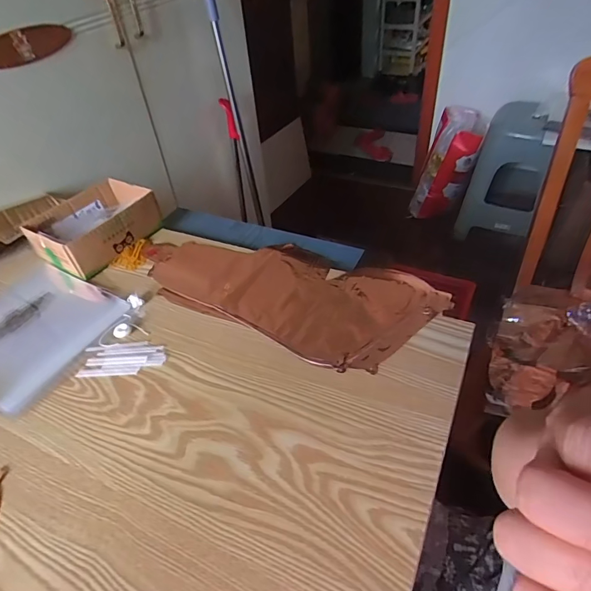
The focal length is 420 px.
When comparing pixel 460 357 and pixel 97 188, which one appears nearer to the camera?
pixel 460 357

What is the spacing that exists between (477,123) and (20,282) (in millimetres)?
2216

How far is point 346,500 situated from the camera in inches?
15.96

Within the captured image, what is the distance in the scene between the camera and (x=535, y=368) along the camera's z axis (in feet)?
2.944

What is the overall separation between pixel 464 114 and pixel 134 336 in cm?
225.1

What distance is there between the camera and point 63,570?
380 millimetres

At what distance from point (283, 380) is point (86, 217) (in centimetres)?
50.2

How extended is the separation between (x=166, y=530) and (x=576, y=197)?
6.357ft

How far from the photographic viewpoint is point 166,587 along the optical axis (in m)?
0.364

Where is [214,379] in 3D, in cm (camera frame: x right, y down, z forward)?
(-10.1, 10.5, 52.5)

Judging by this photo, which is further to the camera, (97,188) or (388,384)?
(97,188)

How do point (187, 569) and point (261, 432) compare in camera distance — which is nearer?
point (187, 569)

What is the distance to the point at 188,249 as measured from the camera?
723 mm

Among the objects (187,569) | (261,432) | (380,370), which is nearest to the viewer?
(187,569)

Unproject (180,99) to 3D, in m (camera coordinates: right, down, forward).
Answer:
(-0.307, -0.522, 1.117)

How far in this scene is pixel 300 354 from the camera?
54.1 cm

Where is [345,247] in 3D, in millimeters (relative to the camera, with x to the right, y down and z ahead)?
(88, -85, 741)

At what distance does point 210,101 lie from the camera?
3.931 ft

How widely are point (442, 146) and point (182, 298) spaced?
6.617ft

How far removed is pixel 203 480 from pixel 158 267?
1.218 ft

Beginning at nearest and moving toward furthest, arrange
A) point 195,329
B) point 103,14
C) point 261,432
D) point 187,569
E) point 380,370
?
1. point 187,569
2. point 261,432
3. point 380,370
4. point 195,329
5. point 103,14

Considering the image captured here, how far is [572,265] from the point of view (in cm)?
184.6

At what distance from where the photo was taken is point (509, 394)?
0.847 meters
